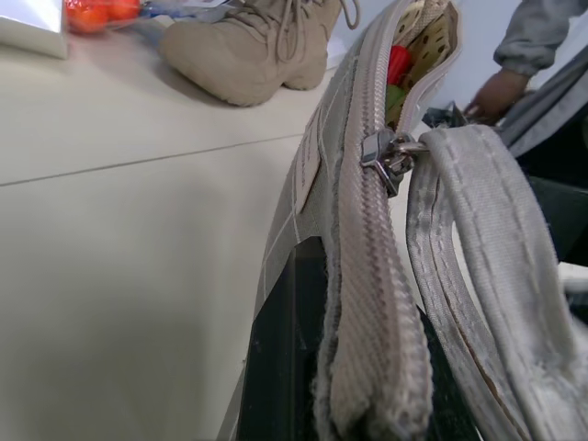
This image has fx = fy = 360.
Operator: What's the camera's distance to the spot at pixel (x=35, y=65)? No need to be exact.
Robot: Looks like 28 centimeters.
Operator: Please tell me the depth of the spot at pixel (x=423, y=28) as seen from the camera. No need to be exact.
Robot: About 14 centimeters.
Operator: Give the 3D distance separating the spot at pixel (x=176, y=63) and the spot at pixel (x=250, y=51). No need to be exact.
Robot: approx 7 centimeters
